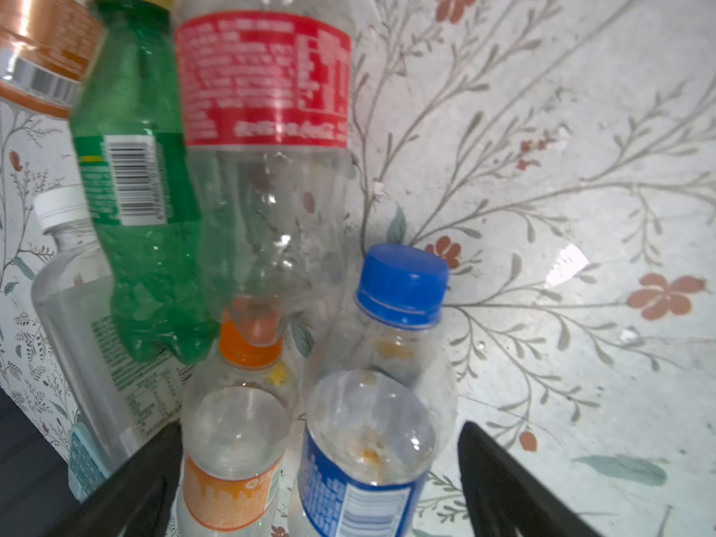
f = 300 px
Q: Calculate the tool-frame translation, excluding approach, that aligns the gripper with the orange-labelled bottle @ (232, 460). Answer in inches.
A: 1.6in to the left / 2.1in down
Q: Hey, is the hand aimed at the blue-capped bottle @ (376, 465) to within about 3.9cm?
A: yes
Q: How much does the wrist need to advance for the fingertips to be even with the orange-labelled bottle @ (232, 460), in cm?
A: around 3.0cm
